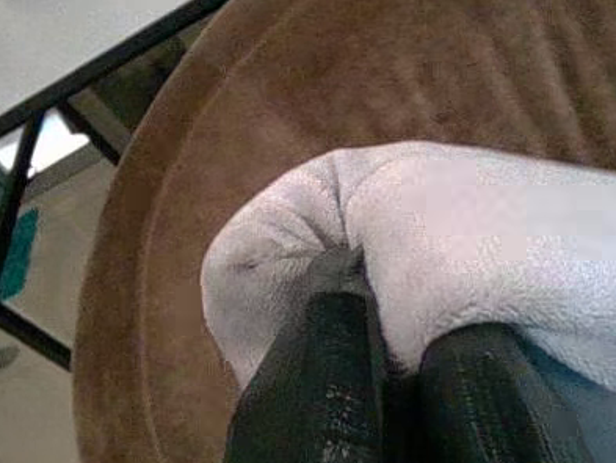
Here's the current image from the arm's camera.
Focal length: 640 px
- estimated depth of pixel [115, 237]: 50 centimeters.
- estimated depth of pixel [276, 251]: 11 centimeters.
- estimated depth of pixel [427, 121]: 50 centimeters.
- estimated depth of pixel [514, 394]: 6 centimeters.
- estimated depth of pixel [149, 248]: 50 centimeters.
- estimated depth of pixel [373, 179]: 11 centimeters.
